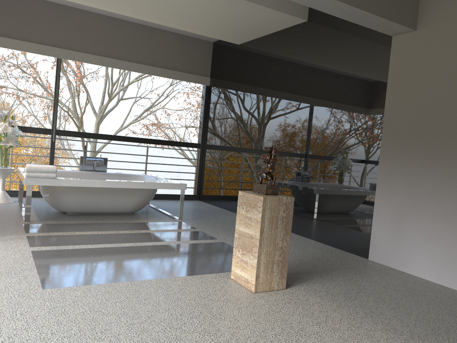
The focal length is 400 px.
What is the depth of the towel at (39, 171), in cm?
452.6
